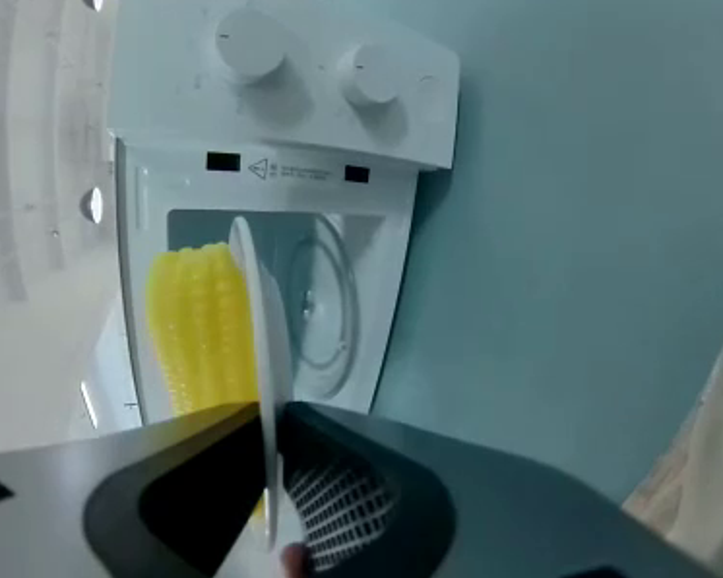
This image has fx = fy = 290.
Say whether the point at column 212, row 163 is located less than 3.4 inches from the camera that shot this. no
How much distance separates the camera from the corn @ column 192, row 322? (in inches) 3.9 inches
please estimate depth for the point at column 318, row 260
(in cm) 35.3 centimetres
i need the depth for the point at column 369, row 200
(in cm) 23.6 centimetres
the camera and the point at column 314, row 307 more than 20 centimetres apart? yes
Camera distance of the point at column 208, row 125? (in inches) 5.1 inches
